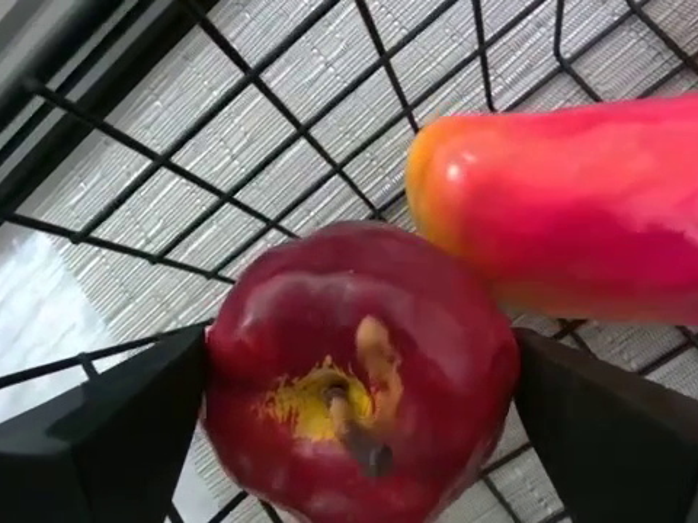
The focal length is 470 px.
[request] distance from fingertips to the red apple @ [354, 379]?
[reply] 2.6 centimeters
[request] how far left right up down to get on the red pepper @ [615, 204]
[reply] 5.8 centimeters right, 3.3 centimeters up
[request] Looking down the gripper's axis, how far ahead of the tips is the red pepper @ [615, 204]?
[reply] 0.7 centimeters
